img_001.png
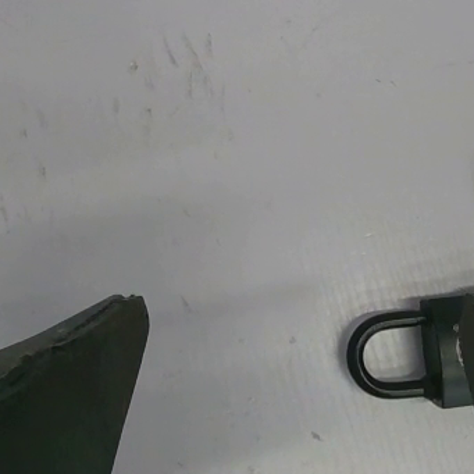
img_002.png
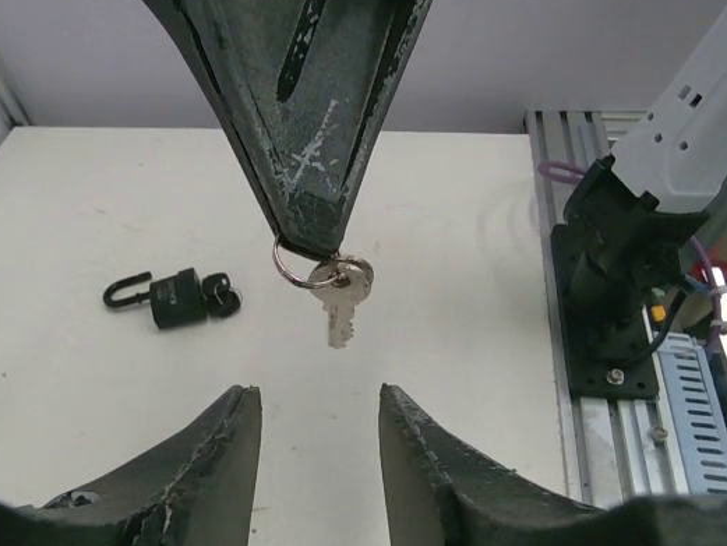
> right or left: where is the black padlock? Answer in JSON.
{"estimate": "left"}
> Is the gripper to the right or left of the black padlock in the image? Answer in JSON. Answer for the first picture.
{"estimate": "left"}
